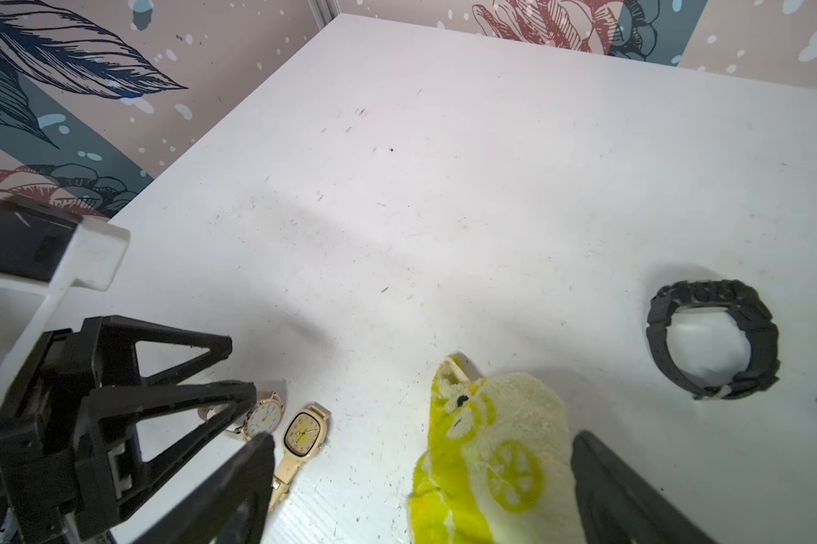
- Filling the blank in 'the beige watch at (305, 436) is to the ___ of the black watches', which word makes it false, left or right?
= right
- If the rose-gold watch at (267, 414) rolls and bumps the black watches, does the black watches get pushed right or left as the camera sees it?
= right
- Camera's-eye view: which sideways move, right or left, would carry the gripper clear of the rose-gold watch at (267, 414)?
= right
